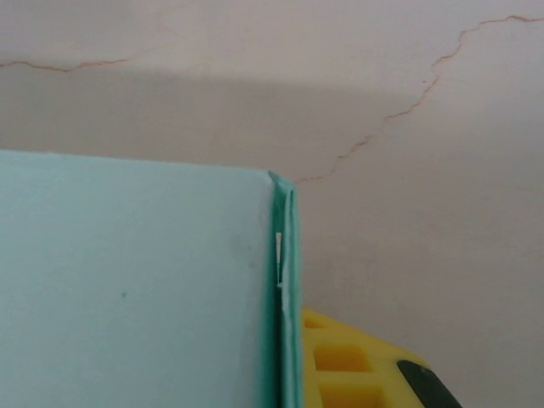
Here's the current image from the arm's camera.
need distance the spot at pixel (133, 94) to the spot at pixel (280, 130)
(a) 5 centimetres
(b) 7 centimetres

(b)

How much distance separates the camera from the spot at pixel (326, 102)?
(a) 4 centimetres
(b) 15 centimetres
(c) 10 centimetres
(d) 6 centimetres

(b)

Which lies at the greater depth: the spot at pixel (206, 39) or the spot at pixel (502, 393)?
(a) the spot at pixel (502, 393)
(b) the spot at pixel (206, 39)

(b)

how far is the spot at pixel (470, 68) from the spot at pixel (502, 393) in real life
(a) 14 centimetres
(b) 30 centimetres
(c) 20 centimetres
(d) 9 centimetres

(a)

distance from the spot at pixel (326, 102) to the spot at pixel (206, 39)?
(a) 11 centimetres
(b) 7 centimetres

(b)

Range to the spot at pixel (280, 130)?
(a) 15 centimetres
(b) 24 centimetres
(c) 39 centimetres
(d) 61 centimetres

(a)

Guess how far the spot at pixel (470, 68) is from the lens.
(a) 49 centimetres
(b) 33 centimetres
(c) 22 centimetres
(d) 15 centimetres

(d)

